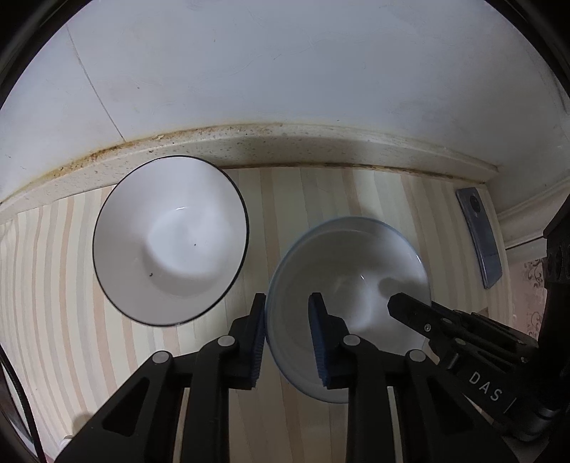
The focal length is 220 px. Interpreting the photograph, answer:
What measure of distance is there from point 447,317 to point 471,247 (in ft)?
0.70

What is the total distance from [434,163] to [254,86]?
0.836 feet

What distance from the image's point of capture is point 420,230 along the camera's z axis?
22.2 centimetres

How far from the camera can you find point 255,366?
7.2 centimetres

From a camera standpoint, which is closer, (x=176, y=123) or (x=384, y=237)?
(x=384, y=237)

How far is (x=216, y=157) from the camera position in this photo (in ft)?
0.66

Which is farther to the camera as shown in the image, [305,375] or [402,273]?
[402,273]

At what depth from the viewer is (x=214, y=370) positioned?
0.187ft

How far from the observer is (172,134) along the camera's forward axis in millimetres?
167

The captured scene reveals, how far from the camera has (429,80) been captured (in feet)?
0.43

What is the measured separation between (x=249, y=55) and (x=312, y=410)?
0.29m

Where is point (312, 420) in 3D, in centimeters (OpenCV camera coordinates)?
(2.4, 16.6, 15.2)

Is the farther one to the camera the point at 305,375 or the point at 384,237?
the point at 384,237

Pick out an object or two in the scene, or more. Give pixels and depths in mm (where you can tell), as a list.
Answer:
- blue-rimmed bowl (356,285): 151 mm
- black-rimmed bowl (171,239)

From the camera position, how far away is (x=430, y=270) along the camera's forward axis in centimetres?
21.1

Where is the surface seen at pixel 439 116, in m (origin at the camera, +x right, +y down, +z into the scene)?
(0.180, -0.147, 0.180)

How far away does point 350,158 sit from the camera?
0.23 meters

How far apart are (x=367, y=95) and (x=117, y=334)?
1.054 ft
